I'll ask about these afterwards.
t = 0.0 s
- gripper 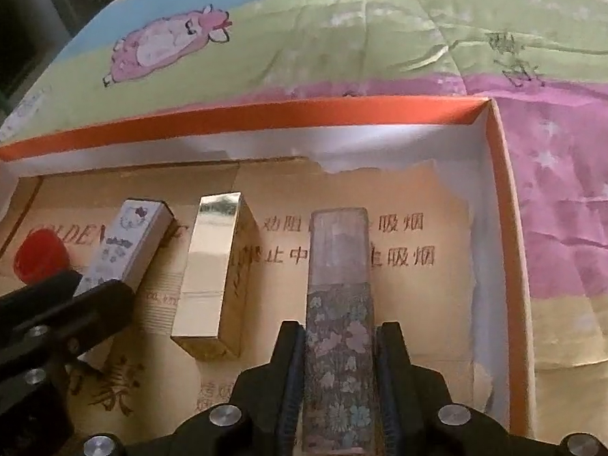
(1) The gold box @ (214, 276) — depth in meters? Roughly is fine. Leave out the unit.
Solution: 0.13
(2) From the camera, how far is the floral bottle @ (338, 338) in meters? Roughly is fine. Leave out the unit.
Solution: 0.12
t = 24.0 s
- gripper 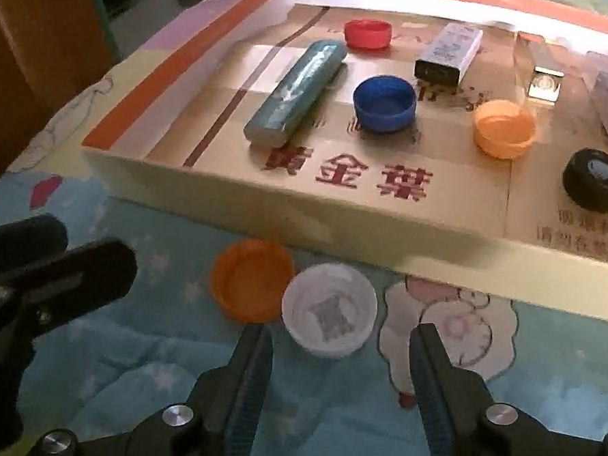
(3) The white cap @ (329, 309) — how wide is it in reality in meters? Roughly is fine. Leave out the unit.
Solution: 0.03
